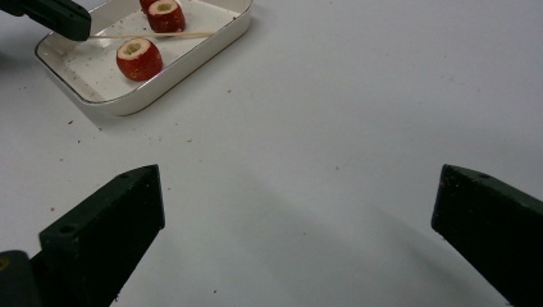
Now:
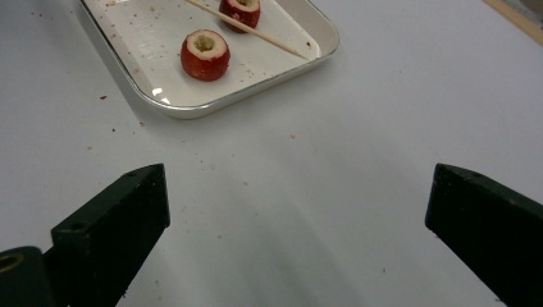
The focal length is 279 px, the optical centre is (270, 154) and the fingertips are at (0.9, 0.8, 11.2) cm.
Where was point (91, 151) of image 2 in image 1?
[63, 162]
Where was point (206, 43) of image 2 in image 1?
[134, 47]
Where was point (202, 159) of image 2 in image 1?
[151, 136]
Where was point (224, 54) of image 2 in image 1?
[149, 49]
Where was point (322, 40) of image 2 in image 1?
[241, 8]
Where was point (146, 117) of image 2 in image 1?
[104, 123]
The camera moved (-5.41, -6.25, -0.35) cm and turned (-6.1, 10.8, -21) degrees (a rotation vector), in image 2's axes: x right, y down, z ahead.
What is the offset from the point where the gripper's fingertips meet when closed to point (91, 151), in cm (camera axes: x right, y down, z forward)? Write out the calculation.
Match in image 1: (63, 162)
Lens distortion: small
With the camera's turn undone = (63, 162) rotated by (6.1, -10.8, 21) degrees = (-17, 30)
Disparity in y = 30 - 151 = -121 px
Pixels from centre = 30 - 154 = -124 px
Depth = (focal length × move down - pixels from centre × move ahead) / disparity = (279 × (-6.25) - (-124) × (-0.35)) / (-121) = (-1743.75 - 43.4) / (-121) = -1787.15 / (-121) = 14.8 cm
Right of the camera = (x - centre x) × depth / focal length = (91 - 270) × 14.8 / 279 = -9.5 cm
Down from the camera = (y - centre y) × depth / focal length = (151 - 154) × 14.8 / 279 = -0.2 cm
From the fingertips = (right, down, depth) - fingertips = (-9.5, -0.2, 14.8) - (0.9, 0.8, 11.2) = (-10.4, -1.0, 3.6) cm
Between the fingers? no
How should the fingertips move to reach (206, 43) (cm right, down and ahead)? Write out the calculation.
Match in image 1: (134, 47)
Lens distortion: small
With the camera's turn undone = (134, 47) rotated by (6.1, -10.8, 21) degrees = (116, -63)
Disparity in y = -63 - 43 = -106 px
Pixels from centre = -63 - 154 = -217 px
Depth = (focal length × move down - pixels from centre × move ahead) / disparity = (279 × (-6.25) - (-217) × (-0.35)) / (-106) = (-1743.75 - 75.95) / (-106) = -1819.7 / (-106) = 17.2 cm
Right of the camera = (x - centre x) × depth / focal length = (206 - 270) × 17.2 / 279 = -3.9 cm
Down from the camera = (y - centre y) × depth / focal length = (43 - 154) × 17.2 / 279 = -6.8 cm
From the fingertips = (right, down, depth) - fingertips = (-3.9, -6.8, 17.2) - (0.9, 0.8, 11.2) = (-4.8, -7.6, 6.0) cm
Between the fingers? no
